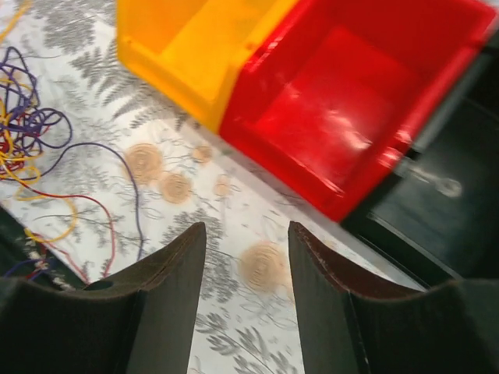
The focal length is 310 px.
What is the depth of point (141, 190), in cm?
28.3
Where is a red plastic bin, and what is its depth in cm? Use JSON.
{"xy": [333, 99], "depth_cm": 28.3}
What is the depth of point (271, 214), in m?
0.270
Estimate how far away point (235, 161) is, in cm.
28.1
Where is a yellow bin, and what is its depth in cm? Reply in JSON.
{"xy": [189, 47], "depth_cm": 30.2}
